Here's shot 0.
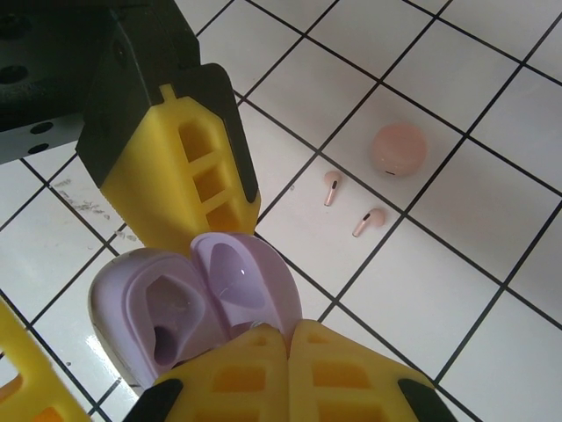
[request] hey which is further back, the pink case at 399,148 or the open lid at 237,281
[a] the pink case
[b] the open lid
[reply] [a] the pink case
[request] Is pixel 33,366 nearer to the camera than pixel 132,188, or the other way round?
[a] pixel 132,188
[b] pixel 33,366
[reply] [b] pixel 33,366
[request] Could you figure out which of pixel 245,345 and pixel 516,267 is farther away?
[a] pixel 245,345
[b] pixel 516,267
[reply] [b] pixel 516,267
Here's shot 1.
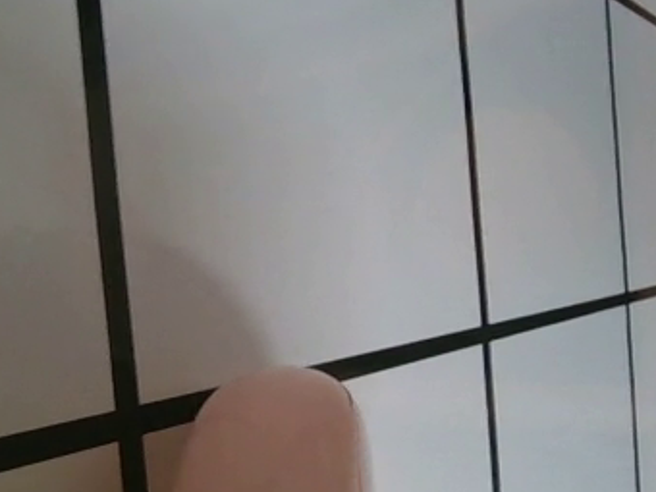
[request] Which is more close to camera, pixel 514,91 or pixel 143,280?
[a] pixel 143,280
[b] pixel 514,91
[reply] [a] pixel 143,280
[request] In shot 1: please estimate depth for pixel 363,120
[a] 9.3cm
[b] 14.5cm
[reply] [b] 14.5cm
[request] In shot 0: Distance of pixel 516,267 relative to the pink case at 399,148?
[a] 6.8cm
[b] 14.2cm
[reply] [b] 14.2cm
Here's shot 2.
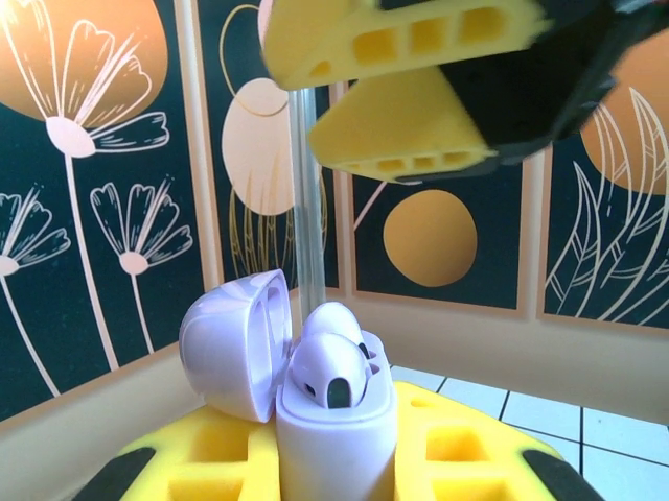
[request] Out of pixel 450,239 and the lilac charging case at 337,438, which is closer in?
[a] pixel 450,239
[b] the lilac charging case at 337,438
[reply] [b] the lilac charging case at 337,438
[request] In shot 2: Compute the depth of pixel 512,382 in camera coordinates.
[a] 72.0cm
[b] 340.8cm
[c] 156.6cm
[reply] [a] 72.0cm
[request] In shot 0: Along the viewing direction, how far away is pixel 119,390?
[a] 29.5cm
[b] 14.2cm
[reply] [a] 29.5cm
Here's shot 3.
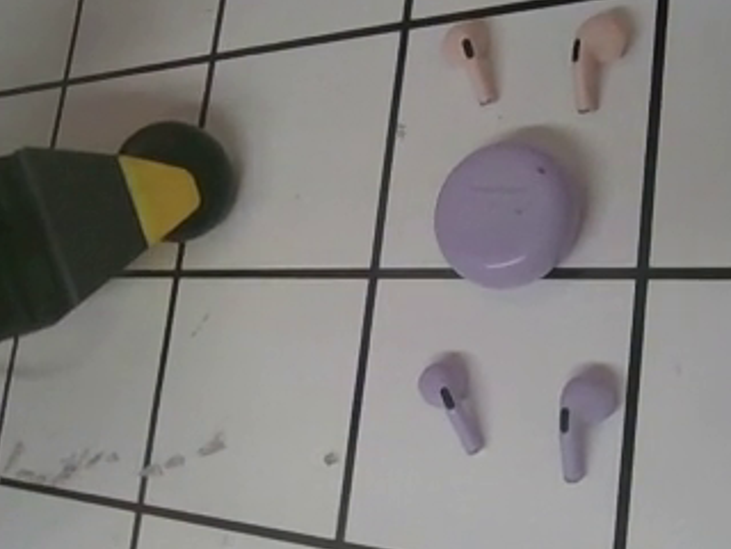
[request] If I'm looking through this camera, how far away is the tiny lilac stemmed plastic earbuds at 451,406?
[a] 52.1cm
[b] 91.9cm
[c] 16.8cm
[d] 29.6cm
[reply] [d] 29.6cm
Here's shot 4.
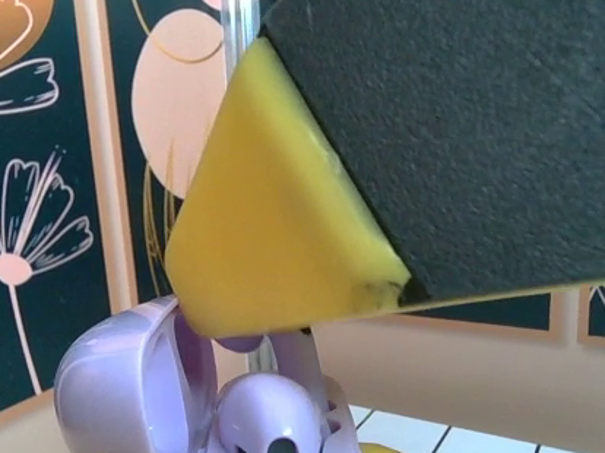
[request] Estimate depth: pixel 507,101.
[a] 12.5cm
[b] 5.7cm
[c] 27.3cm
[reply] [b] 5.7cm
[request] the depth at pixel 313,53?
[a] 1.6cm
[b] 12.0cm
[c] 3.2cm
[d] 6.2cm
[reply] [d] 6.2cm
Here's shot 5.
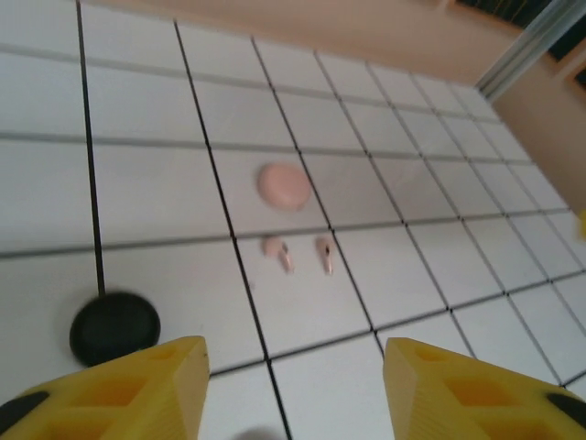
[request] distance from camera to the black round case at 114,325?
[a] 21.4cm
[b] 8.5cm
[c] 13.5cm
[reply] [a] 21.4cm
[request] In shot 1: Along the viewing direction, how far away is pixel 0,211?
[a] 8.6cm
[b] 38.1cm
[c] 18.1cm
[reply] [a] 8.6cm
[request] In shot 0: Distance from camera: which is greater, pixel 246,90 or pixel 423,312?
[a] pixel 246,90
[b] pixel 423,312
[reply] [a] pixel 246,90
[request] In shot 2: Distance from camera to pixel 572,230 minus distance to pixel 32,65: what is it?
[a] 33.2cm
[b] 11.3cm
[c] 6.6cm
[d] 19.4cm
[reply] [d] 19.4cm
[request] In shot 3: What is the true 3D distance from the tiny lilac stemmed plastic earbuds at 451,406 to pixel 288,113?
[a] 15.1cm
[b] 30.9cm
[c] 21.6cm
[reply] [a] 15.1cm
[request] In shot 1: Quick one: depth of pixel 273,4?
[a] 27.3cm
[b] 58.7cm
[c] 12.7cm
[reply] [c] 12.7cm
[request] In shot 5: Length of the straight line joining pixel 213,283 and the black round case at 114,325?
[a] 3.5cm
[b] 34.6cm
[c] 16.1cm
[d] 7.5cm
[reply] [d] 7.5cm
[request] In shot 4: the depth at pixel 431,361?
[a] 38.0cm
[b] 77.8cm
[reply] [b] 77.8cm
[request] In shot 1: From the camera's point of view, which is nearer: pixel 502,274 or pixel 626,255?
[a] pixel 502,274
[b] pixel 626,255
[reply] [a] pixel 502,274
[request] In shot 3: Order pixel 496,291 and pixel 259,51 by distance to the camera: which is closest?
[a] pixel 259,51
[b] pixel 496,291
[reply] [b] pixel 496,291
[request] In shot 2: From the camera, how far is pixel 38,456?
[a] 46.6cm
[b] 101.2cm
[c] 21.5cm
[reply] [a] 46.6cm
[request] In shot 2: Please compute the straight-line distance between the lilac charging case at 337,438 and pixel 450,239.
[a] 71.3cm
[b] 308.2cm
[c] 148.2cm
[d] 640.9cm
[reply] [a] 71.3cm
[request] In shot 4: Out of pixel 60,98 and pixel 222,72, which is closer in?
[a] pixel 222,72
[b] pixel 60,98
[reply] [b] pixel 60,98
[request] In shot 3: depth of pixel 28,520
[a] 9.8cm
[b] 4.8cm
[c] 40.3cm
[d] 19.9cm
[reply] [c] 40.3cm
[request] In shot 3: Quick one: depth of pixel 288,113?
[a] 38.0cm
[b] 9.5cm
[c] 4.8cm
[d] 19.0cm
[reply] [a] 38.0cm
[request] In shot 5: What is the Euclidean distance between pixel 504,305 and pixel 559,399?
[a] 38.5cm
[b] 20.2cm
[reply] [a] 38.5cm
